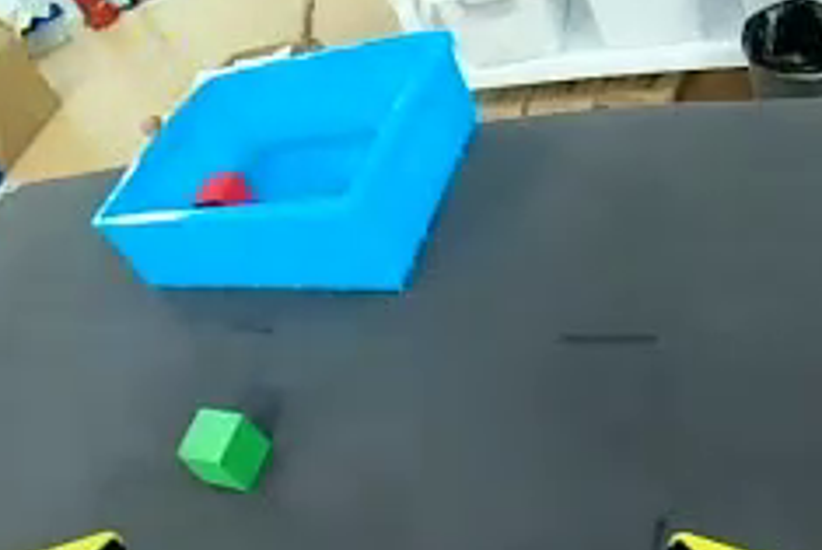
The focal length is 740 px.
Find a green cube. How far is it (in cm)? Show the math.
Position in the image: (225, 450)
Endpoints: (185, 428), (267, 469)
Size in pixels = sqrt((267 - 185)^2 + (469 - 428)^2) = 92 px
Actual size ≈ 4.7 cm
Depth = focal length * actual size / size in pixels = 740 * 4.7 / 92 = 37.8 cm
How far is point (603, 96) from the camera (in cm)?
159.8
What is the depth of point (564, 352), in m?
0.346
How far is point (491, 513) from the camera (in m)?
0.303
